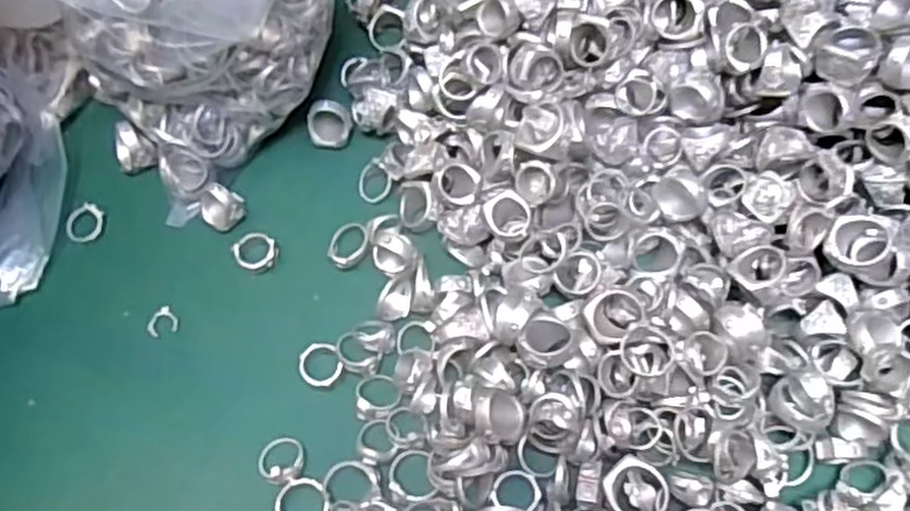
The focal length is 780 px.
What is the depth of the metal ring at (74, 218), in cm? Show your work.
Endpoints: (85, 202), (85, 243)
Actual size: about 2.3 cm
Apparent size = 243 - 202 = 41 px
Distance from the camera = focal length * actual size / apparent size = 780 * 2.3 / 41 = 43.8 cm
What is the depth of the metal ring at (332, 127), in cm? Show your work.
Endpoints: (329, 99), (329, 148)
Actual size: about 2.9 cm
Apparent size = 148 - 99 = 49 px
Distance from the camera = focal length * actual size / apparent size = 780 * 2.9 / 49 = 46.2 cm
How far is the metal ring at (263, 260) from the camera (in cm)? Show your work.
Endpoints: (231, 251), (279, 251)
Actual size: about 2.6 cm
Apparent size = 279 - 231 = 48 px
Distance from the camera = focal length * actual size / apparent size = 780 * 2.6 / 48 = 42.2 cm
